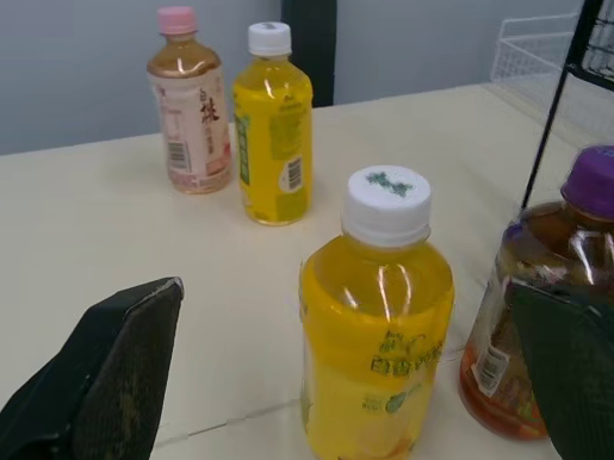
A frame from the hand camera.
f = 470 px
For the point at 373,406 versus the point at 256,171, the deeper object is the point at 256,171.
For the point at 569,256 versus the point at 154,362, the deeper object is the point at 569,256.
For the point at 528,342 versus the point at 323,290, the deeper object is the point at 323,290.
From the viewpoint of this photo, the point at 152,285 is 0.092 m away.
